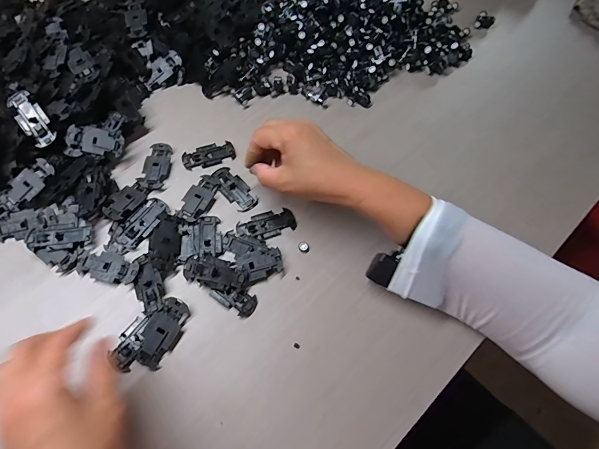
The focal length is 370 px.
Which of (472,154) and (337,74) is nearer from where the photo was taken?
(337,74)

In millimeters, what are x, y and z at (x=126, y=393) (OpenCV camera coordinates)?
(-156, 152, 316)

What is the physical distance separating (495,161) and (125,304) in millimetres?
862

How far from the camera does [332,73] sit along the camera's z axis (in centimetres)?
51.6

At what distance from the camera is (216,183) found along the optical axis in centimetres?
42.5

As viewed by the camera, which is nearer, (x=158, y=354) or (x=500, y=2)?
(x=158, y=354)

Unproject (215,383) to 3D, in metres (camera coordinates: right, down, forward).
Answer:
(-0.078, 0.146, 0.330)

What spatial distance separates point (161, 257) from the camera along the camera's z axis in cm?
37.0

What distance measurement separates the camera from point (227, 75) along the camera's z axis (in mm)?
493

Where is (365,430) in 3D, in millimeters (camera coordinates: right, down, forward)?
(57, 181, 328)

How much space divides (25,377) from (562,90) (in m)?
0.867

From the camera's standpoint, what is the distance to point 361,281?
15.29 inches

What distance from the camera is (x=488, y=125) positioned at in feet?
2.795

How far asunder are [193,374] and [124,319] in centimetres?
8.8

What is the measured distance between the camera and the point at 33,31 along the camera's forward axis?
0.415 meters

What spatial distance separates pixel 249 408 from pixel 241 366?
0.036 meters

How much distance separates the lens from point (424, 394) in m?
0.348

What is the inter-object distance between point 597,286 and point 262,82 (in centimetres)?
42.8

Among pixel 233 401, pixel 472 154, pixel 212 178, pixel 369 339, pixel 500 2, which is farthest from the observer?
pixel 472 154

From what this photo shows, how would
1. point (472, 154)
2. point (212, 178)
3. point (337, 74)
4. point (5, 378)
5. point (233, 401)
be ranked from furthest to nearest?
point (472, 154) → point (337, 74) → point (212, 178) → point (233, 401) → point (5, 378)

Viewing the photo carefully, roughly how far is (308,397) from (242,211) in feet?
0.671

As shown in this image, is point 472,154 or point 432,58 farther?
point 472,154

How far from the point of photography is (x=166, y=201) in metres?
0.409
